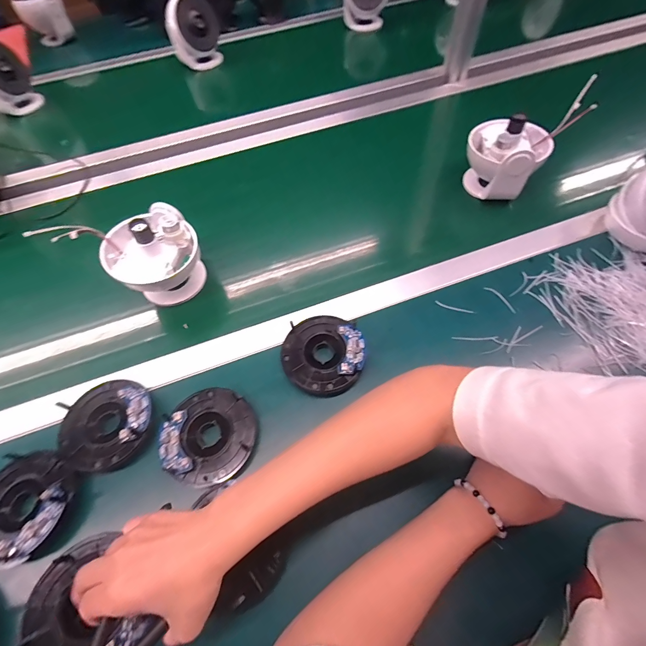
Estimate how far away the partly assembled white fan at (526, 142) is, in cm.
51.2
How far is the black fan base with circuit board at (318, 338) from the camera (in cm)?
40.1
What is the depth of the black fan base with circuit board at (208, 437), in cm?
35.9
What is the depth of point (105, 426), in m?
0.357
